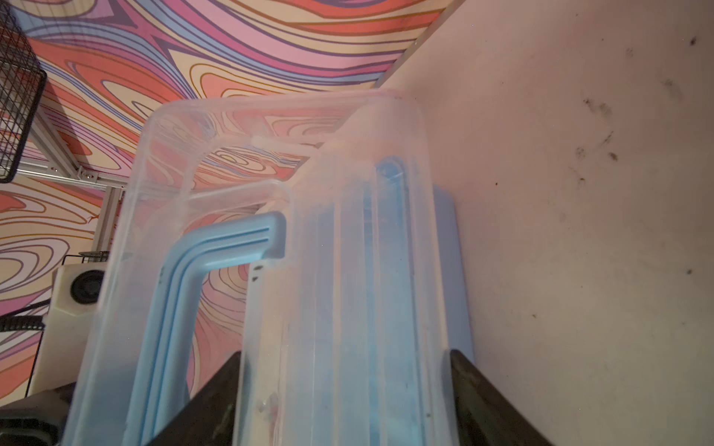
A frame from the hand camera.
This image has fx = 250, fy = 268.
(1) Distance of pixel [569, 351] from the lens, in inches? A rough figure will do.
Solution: 6 inches
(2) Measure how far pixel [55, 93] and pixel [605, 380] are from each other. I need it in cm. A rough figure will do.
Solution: 76 centimetres
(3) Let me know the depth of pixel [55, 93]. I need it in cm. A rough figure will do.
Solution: 43 centimetres
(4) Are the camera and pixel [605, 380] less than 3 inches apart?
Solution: No
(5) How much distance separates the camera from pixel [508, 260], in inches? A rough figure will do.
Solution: 7 inches
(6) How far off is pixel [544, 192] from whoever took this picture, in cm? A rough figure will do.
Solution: 16 centimetres
